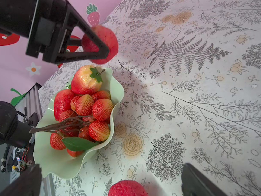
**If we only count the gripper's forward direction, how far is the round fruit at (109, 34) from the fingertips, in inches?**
roughly 6.5 inches

